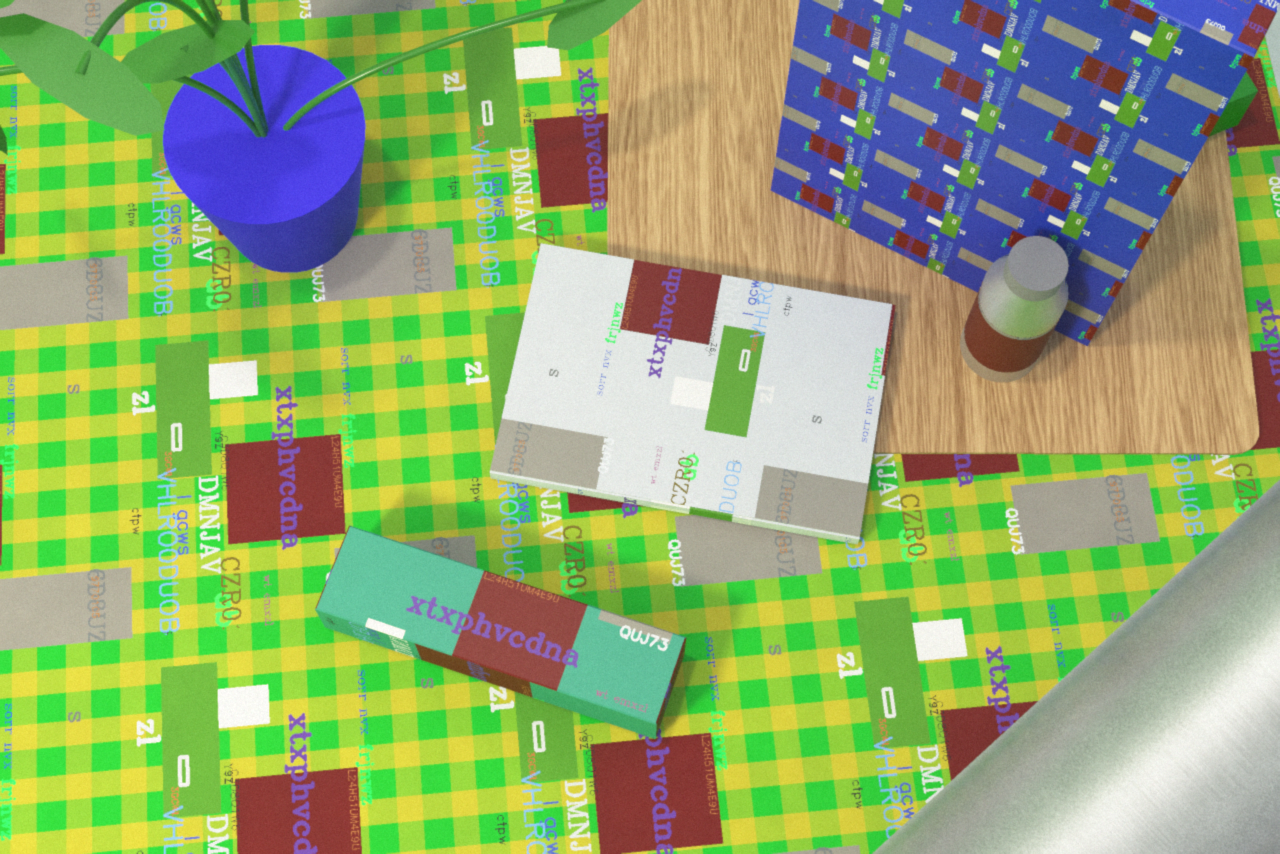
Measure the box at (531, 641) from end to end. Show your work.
Real size ≈ 18.3 cm
Opposite edges: (329, 574), (672, 688)
Size in pixels = √((672 - 329)² + (688 - 574)²) = 361 px
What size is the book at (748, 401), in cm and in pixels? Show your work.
Real size ≈ 19.8 cm
Opposite edges: (514, 361), (876, 424)
Size in pixels = √((876 - 514)² + (424 - 361)²) = 367 px
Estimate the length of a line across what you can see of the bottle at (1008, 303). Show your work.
Real size ≈ 4.3 cm
Opposite edges: (979, 289), (1054, 327)
Size in pixels = √((1054 - 979)² + (327 - 289)²) = 84 px
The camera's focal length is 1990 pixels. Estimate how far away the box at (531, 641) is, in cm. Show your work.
Depth = focal length × real size / size in pixels = 1990 × 18.3 / 361 = 100.9 cm
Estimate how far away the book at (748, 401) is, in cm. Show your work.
Depth = focal length × real size / size in pixels = 1990 × 19.8 / 367 = 107.4 cm
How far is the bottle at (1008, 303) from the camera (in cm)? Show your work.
Depth = focal length × real size / size in pixels = 1990 × 4.3 / 84 = 101.9 cm
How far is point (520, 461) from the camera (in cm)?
105.7
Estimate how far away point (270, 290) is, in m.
1.10
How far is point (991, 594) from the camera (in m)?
1.05
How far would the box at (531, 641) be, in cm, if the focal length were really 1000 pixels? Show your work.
Depth = focal length × real size / size in pixels = 1000 × 18.3 / 361 = 50.7 cm
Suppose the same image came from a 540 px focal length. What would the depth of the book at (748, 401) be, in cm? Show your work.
Depth = focal length × real size / size in pixels = 540 × 19.8 / 367 = 29.1 cm
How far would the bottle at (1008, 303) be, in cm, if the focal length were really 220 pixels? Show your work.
Depth = focal length × real size / size in pixels = 220 × 4.3 / 84 = 11.3 cm
